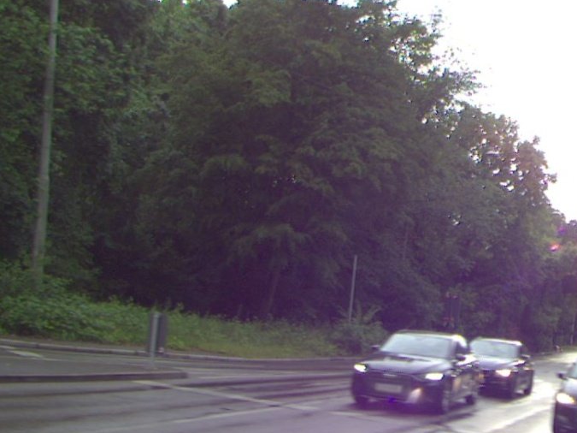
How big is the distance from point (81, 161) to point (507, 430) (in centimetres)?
2390

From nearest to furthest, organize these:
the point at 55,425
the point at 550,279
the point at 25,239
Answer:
the point at 55,425
the point at 25,239
the point at 550,279

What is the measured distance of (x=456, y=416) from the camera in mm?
15173

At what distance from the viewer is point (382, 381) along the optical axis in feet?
48.3

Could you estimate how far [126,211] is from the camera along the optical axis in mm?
40574

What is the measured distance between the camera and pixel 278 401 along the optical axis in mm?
14873

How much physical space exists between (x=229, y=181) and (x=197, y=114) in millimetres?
3756

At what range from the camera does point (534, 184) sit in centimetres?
6241

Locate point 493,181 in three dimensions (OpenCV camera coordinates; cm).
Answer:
(1500, -260, 6117)

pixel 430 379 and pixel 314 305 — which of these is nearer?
pixel 430 379

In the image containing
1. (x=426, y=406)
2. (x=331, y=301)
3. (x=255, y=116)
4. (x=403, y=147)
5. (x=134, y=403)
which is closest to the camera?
(x=134, y=403)

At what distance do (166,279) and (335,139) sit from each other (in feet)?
35.9

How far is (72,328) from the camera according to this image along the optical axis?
77.9 feet

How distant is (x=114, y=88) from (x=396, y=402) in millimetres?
19065

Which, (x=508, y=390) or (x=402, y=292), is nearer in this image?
(x=508, y=390)

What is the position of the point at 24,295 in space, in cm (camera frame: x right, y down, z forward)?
(-660, 204, 2354)

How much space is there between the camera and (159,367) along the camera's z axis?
64.8ft

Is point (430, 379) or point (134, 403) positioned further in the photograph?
point (430, 379)

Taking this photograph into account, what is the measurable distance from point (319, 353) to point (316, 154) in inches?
326

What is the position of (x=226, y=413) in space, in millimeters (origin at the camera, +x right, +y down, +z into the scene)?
(-886, 2755, 12491)

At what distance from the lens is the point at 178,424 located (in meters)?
11.1

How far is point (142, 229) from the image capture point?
44.8 metres

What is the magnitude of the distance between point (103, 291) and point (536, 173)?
36.3 metres
